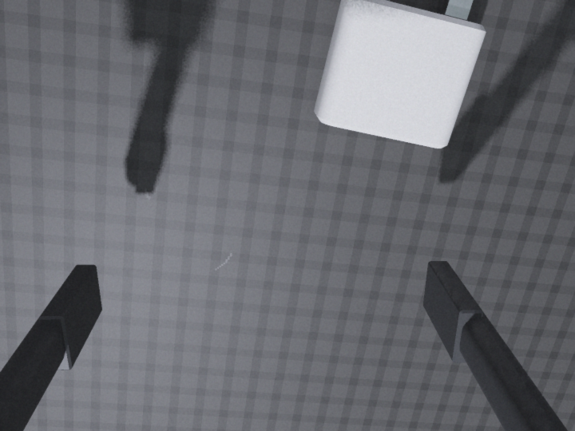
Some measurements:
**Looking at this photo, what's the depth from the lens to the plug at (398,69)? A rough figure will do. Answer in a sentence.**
Seen from the camera, the plug at (398,69) lies at a depth of 14 cm.

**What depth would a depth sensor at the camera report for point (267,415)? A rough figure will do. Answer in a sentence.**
Point (267,415) has a depth from the camera of 20 cm.

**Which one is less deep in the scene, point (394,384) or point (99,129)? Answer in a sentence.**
Of point (394,384) and point (99,129), nearest the camera position is point (99,129).

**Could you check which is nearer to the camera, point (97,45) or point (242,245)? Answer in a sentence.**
The nearer to the camera, of point (97,45) and point (242,245), is point (97,45).

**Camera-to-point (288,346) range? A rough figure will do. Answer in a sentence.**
The estimated depth of point (288,346) from the camera is 19 cm.

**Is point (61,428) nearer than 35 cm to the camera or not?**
yes

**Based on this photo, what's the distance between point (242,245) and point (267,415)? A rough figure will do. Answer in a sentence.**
Point (267,415) lies at a distance from point (242,245) of about 7 cm.

